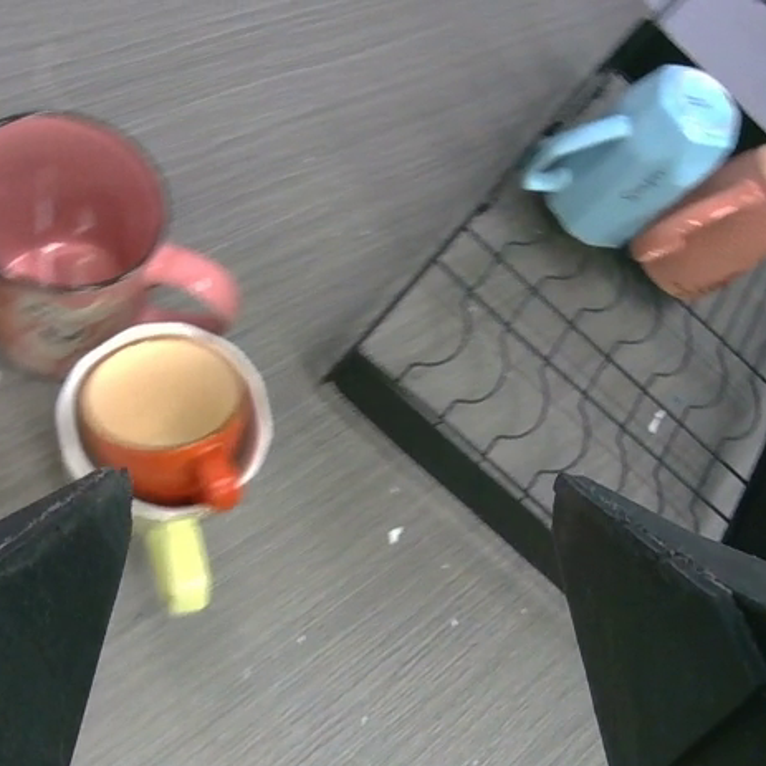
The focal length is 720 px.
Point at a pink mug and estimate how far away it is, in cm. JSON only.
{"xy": [758, 199], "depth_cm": 45.7}
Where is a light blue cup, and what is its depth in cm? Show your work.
Location: (612, 169)
Edge pixels: (607, 117), (675, 201)
Span in the image = sqrt((675 - 607)^2 + (201 - 117)^2) = 108 px
Physical span ≈ 7.2 cm
Distance from the camera = focal length * physical span / span in the image = 720 * 7.2 / 108 = 48.0 cm
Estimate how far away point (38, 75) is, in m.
0.440
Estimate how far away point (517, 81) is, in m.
0.585
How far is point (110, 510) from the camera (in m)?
0.137
